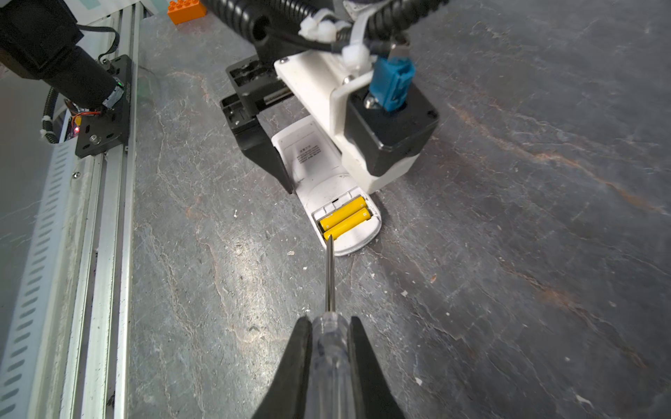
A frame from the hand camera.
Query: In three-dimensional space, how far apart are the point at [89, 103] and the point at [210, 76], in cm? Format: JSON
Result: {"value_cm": 16.8}
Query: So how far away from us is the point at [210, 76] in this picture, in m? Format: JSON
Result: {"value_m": 0.353}
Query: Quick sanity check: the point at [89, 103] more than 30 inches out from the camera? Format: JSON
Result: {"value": false}
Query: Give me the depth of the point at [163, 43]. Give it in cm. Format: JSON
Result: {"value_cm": 42.3}
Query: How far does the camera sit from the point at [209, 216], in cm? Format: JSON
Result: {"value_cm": 24.8}
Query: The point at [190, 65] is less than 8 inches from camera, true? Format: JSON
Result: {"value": false}
